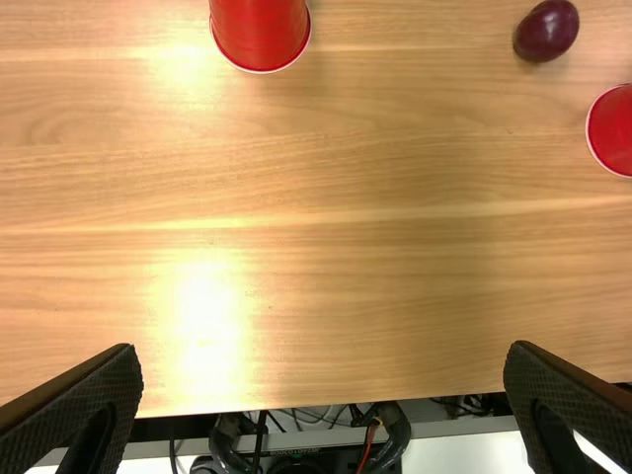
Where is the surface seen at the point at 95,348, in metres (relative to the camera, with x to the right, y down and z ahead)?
(-0.206, 0.104, 0.352)

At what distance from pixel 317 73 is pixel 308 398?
0.310 meters

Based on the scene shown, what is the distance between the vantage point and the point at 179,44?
14.17 inches

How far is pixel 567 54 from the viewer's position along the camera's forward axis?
1.269ft

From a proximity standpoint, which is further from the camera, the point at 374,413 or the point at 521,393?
the point at 374,413

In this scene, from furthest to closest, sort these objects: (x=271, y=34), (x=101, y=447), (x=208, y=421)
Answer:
(x=208, y=421), (x=271, y=34), (x=101, y=447)

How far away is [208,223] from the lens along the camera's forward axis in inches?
14.18

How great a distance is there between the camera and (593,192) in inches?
15.22

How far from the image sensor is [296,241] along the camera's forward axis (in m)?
0.366

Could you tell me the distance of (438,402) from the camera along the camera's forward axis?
0.384 metres

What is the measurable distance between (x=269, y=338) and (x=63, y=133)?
26.8 centimetres

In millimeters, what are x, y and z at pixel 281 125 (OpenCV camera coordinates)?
(-36, -104, 366)

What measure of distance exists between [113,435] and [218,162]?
31.5 cm

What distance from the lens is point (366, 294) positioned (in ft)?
1.212

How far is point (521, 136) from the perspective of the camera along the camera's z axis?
38.2cm

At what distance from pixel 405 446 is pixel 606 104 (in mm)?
378

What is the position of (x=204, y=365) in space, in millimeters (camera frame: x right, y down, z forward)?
(-107, 122, 359)

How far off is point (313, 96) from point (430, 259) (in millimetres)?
193

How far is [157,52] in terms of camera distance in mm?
358

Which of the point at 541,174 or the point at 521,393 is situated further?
the point at 541,174

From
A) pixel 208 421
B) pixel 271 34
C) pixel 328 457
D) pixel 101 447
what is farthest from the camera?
pixel 208 421

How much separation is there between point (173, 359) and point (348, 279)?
7.05 inches
